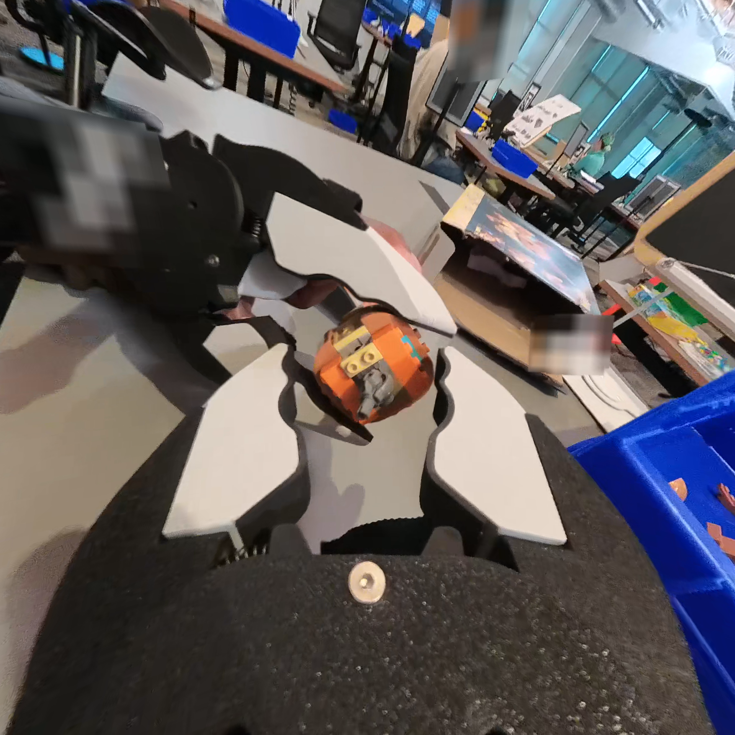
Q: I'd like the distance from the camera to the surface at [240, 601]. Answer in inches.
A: It's 1.9 in away.
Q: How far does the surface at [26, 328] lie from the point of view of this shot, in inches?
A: Roughly 7.5 in.
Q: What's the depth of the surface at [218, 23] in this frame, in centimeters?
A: Around 120.2 cm.
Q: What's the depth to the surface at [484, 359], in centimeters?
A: Close to 38.8 cm.
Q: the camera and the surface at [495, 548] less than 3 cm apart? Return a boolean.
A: false
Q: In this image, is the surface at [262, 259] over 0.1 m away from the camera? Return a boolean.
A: true
